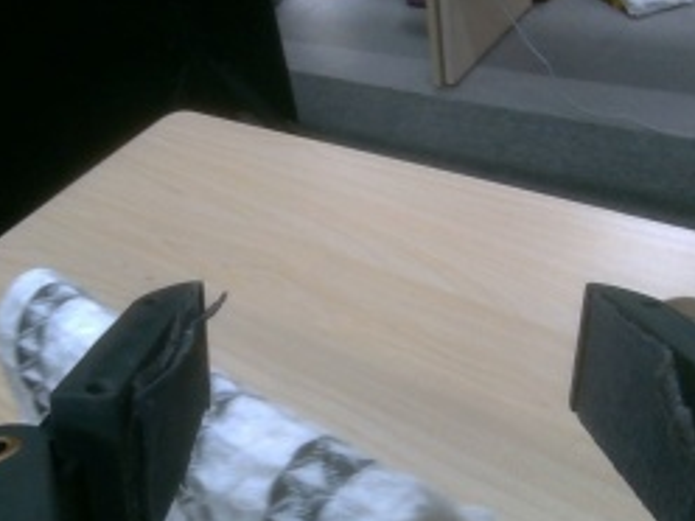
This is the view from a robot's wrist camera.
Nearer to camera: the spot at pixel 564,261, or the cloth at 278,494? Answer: Between the spot at pixel 564,261 and the cloth at 278,494, the one more in the foreground is the cloth at 278,494.
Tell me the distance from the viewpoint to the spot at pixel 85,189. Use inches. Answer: The distance between the lens and the spot at pixel 85,189 is 23.2 inches.
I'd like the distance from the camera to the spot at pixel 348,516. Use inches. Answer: The spot at pixel 348,516 has a depth from the camera of 4.5 inches.
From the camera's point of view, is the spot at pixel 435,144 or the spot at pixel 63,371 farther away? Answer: In this photo, of the spot at pixel 63,371 and the spot at pixel 435,144, the more distant one is the spot at pixel 435,144.
